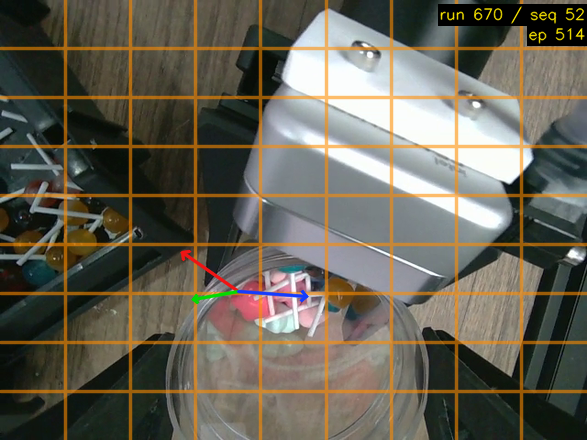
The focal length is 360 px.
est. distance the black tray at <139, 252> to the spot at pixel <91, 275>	2.5 centimeters
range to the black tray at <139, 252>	16.8 centimeters
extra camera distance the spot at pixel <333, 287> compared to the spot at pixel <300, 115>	11.6 centimeters
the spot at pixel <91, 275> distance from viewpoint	16.7 centimeters
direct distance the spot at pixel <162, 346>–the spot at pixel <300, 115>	5.9 centimeters
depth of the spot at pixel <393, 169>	5.2 centimeters
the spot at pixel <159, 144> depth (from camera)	20.0 centimeters
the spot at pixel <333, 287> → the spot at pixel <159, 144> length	12.4 centimeters
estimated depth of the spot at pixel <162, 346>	8.0 centimeters
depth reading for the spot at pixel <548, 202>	6.1 centimeters
